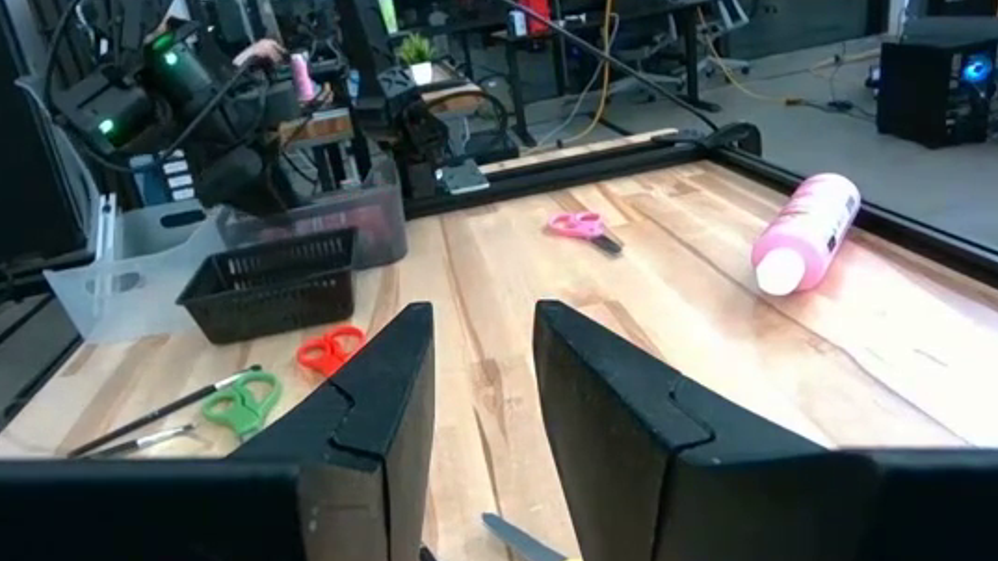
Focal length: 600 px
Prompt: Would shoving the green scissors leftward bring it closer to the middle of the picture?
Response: No.

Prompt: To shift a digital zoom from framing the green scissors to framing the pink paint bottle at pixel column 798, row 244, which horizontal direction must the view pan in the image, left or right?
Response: Right.

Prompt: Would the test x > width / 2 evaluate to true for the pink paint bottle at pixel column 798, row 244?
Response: Yes.

